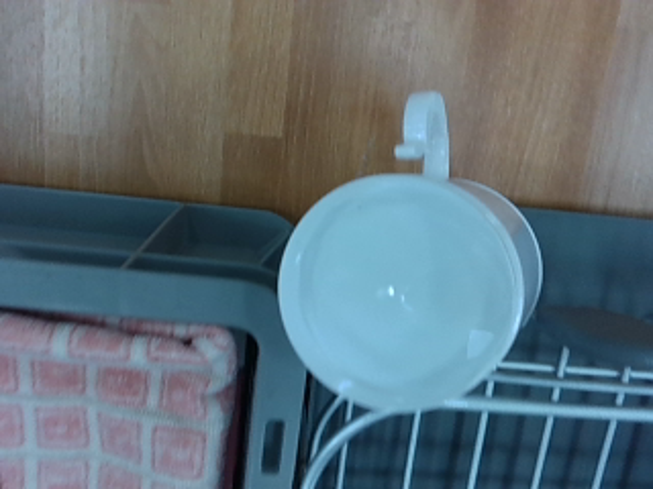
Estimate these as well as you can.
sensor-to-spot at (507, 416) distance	0.309 metres
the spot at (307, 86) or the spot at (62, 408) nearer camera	The spot at (62, 408)
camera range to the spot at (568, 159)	0.303 metres
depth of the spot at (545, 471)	0.318 metres
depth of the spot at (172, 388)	0.211 metres
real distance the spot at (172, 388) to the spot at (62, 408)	0.041 metres
